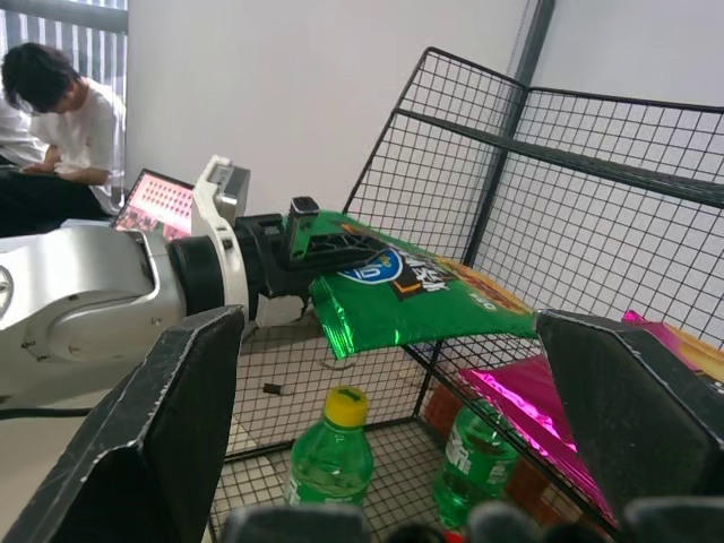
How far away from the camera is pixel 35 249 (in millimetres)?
182

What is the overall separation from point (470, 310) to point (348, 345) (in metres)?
0.090

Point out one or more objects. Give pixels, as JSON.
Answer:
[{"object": "laptop", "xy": [163, 203]}, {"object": "person", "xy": [52, 126]}]

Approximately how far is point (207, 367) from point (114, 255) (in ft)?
0.463

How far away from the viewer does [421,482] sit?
44.5 cm

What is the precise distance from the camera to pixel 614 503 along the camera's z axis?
0.235ft

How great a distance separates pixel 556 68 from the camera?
2.217 ft

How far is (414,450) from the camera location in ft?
1.618

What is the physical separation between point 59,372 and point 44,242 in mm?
55

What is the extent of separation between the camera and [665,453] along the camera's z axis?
0.064 m

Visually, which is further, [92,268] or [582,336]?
[92,268]

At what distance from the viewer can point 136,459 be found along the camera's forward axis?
2.28 inches

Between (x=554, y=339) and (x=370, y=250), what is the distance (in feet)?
0.589

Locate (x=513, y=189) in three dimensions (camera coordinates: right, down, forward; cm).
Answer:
(27.3, -14.5, 78.9)

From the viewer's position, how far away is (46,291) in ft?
0.560

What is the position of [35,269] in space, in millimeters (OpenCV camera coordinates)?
(-129, -1, 176)

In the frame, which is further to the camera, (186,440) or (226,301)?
(226,301)

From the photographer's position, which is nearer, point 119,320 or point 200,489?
point 200,489
